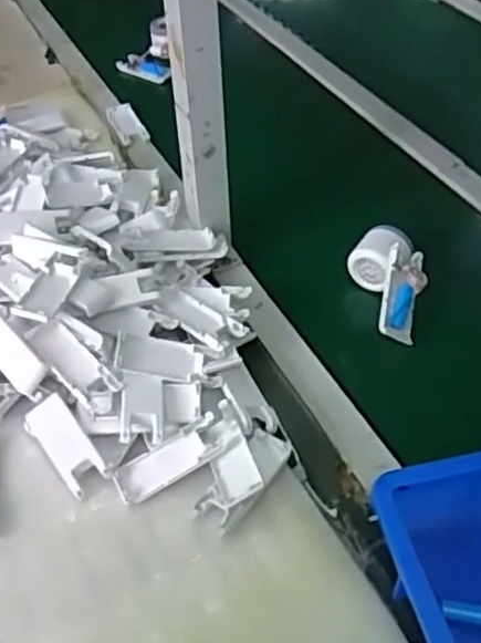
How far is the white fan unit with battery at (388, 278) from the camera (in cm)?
77.2
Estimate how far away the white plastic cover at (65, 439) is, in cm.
66.1
